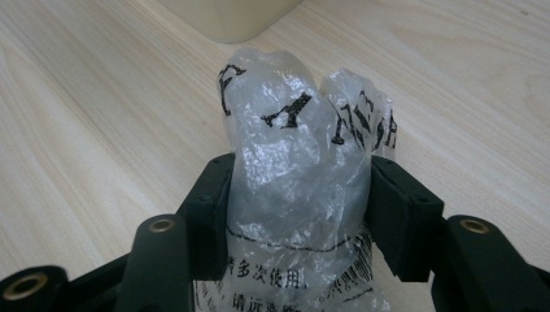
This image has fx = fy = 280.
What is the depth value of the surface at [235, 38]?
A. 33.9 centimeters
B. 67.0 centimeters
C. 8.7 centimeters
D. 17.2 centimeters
D
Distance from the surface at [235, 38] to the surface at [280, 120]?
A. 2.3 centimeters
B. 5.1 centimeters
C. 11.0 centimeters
C
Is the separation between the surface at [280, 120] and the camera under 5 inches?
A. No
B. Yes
B
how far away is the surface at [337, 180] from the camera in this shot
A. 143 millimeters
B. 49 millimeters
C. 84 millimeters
C
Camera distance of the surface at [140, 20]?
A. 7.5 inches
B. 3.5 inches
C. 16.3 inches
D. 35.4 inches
A
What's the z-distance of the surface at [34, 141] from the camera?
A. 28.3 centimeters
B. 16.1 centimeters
B
